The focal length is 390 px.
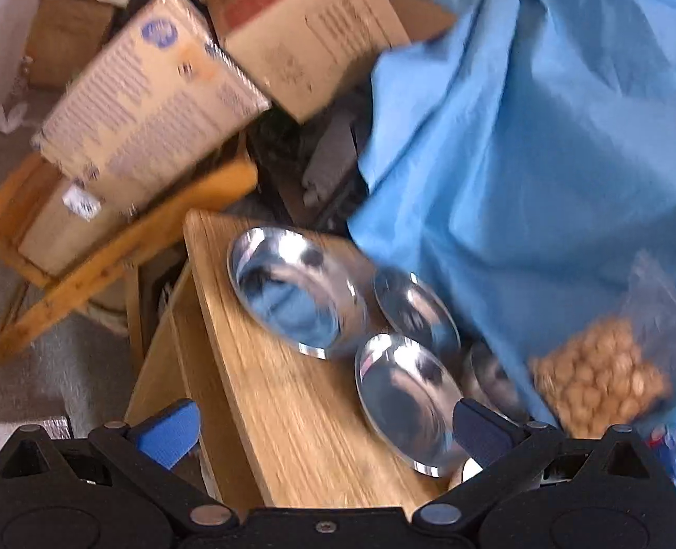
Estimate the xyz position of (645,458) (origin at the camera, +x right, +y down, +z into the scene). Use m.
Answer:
(0.075, 0.042, 0.064)

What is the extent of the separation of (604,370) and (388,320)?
0.977 feet

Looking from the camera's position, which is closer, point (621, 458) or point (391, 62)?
point (621, 458)

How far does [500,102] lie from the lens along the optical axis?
47.4 cm

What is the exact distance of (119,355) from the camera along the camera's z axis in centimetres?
95.5

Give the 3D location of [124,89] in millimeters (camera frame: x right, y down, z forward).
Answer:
(-263, -239, 399)

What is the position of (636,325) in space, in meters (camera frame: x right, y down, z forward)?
(0.400, 0.058, 0.407)

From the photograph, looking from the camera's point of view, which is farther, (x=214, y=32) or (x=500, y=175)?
(x=500, y=175)

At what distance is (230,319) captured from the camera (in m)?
0.359

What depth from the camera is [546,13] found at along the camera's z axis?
38.1cm

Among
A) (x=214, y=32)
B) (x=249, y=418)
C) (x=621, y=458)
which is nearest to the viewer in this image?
(x=621, y=458)

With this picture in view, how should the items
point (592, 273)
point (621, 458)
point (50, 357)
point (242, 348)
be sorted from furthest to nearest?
1. point (50, 357)
2. point (592, 273)
3. point (242, 348)
4. point (621, 458)

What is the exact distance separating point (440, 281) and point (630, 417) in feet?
1.152

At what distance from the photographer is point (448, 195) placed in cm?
56.3

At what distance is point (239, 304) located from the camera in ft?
1.240

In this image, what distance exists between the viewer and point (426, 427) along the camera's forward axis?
394 mm

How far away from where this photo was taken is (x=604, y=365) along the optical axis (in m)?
0.405

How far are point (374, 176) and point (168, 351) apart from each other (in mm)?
399

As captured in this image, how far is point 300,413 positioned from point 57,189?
514 mm

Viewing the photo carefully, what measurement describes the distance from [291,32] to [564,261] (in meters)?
0.477

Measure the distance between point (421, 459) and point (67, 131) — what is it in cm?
58.3

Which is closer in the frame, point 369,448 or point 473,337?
point 369,448

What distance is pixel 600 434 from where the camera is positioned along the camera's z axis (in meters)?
0.395
